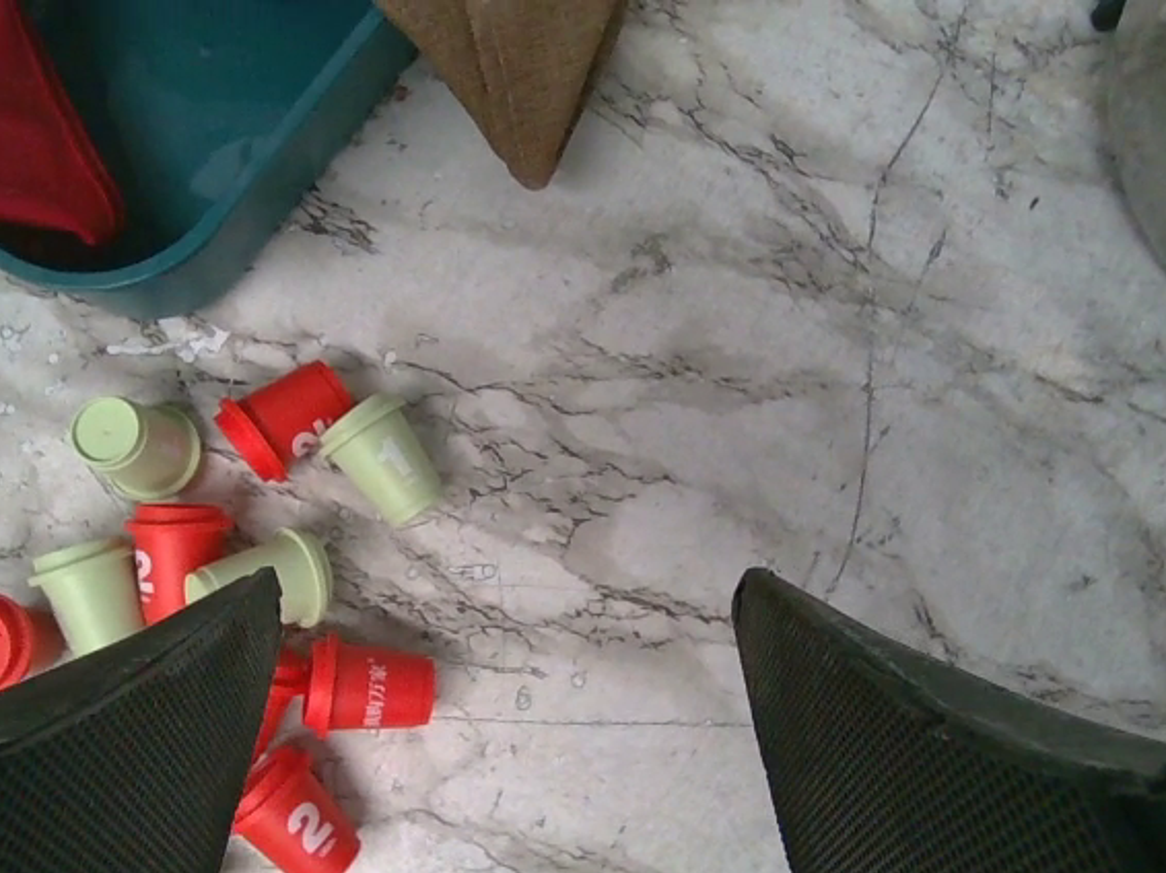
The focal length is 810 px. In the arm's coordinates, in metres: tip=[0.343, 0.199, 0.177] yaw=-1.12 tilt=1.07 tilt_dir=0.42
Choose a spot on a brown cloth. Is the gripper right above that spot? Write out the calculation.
Brown cloth: at (522, 62)
Going straight down, the gripper lands at: (481, 625)
Error right in the picture ≈ 0.013 m
Error up in the picture ≈ 0.194 m
Picture right, in the arm's axes = (cos(yaw), sin(yaw)) = (cos(-1.12), sin(-1.12)) = (0.436, -0.900)
Picture up, in the arm's axes = (-sin(yaw), cos(yaw)) = (0.900, 0.436)
Move = error right * picture right + error up * picture up = 0.013 * (0.436, -0.900) + 0.194 * (0.900, 0.436) = (0.180, 0.073) m
New position = tip + move = (0.343, 0.199) + (0.180, 0.073) = (0.523, 0.272) m
Distance to move = sqrt(0.180^2 + 0.073^2) = 0.194 m
Lined up (within 0.02 m)? 0.194 >= 0.02, so no
